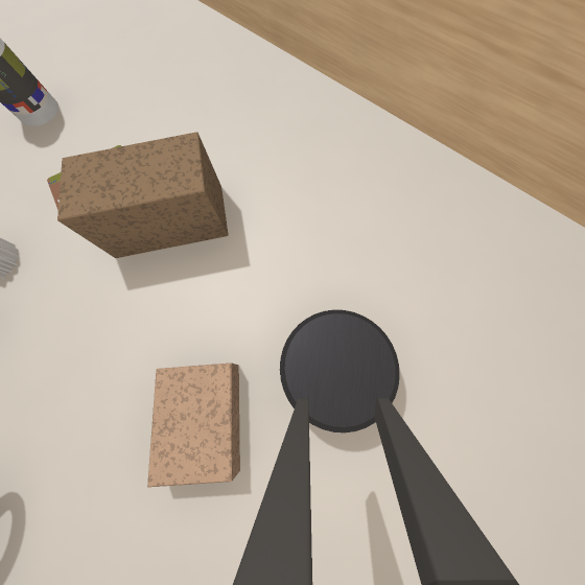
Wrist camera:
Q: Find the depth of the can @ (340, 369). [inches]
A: 7.8 inches
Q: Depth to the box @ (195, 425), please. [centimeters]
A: 20.0 centimeters
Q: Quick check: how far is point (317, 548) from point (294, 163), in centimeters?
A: 32.9 centimeters
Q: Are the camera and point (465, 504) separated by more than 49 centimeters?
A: no
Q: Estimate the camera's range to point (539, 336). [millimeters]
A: 233 millimeters
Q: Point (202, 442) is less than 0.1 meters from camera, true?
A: no
